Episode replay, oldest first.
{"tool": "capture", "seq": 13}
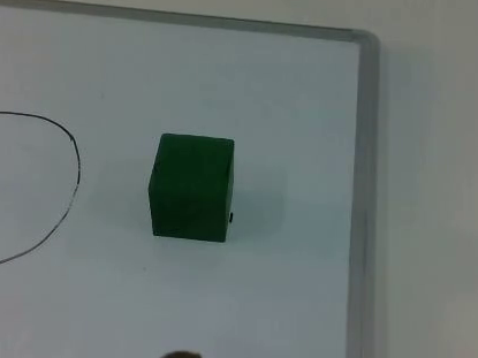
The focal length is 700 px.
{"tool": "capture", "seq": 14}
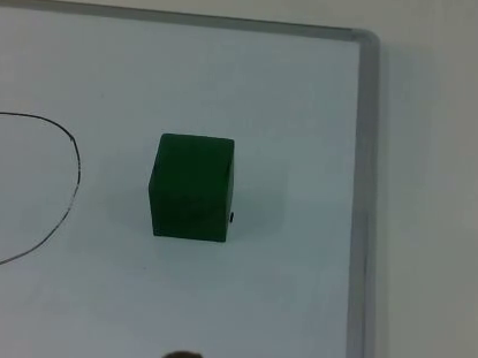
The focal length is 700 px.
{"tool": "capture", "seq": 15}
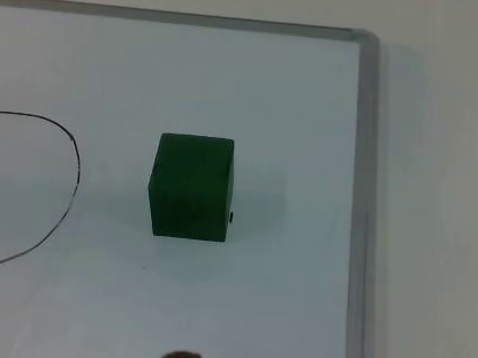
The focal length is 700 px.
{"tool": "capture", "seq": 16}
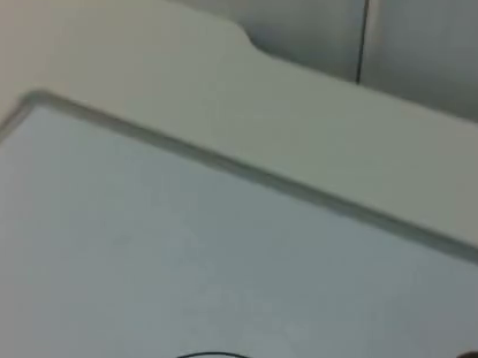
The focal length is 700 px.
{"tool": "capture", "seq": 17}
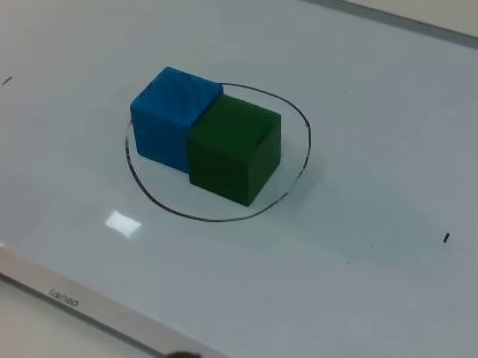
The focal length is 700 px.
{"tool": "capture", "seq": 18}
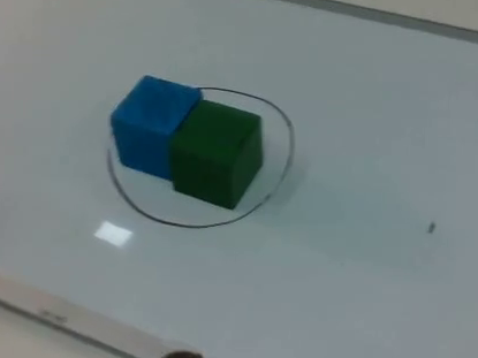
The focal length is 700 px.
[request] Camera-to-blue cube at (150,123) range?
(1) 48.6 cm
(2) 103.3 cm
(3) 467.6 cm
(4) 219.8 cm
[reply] (1) 48.6 cm
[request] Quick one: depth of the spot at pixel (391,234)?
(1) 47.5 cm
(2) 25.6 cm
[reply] (1) 47.5 cm
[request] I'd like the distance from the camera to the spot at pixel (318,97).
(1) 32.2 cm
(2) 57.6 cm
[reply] (2) 57.6 cm
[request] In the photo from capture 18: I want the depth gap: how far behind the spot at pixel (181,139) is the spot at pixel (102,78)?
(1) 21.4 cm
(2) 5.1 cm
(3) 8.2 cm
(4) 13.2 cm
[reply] (4) 13.2 cm
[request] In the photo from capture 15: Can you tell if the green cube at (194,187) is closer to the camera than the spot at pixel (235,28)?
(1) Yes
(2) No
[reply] (1) Yes
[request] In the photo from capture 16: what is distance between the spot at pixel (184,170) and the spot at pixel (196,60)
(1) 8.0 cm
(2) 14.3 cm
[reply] (2) 14.3 cm
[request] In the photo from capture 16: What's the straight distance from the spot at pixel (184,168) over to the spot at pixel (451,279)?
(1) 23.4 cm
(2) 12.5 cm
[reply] (1) 23.4 cm
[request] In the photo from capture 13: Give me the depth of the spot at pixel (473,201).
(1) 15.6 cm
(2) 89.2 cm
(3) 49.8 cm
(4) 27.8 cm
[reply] (3) 49.8 cm
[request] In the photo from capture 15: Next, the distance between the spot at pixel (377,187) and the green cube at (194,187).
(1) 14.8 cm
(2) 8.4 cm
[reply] (1) 14.8 cm
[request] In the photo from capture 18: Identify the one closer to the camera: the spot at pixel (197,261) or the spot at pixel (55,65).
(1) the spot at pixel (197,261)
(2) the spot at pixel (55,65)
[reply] (1) the spot at pixel (197,261)
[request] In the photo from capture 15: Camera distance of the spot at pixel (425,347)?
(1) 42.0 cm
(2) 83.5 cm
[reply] (1) 42.0 cm
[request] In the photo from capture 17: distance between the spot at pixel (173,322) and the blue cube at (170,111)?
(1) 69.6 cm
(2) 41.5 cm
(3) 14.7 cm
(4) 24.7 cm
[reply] (3) 14.7 cm
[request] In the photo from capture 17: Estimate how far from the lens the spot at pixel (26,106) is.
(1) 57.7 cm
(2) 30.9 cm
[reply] (1) 57.7 cm
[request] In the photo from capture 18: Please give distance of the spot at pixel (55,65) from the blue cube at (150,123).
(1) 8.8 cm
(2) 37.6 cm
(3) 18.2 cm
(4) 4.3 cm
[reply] (3) 18.2 cm
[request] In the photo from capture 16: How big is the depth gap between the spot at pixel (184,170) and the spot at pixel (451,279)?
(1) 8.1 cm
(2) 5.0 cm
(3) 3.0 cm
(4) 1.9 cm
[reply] (1) 8.1 cm
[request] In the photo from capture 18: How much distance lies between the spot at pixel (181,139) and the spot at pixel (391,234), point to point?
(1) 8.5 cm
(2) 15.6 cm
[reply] (2) 15.6 cm
